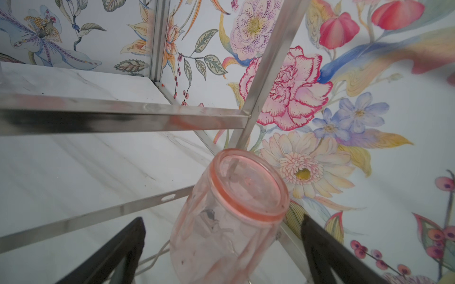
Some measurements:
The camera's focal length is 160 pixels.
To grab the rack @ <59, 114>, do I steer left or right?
left

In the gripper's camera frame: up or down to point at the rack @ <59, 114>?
up

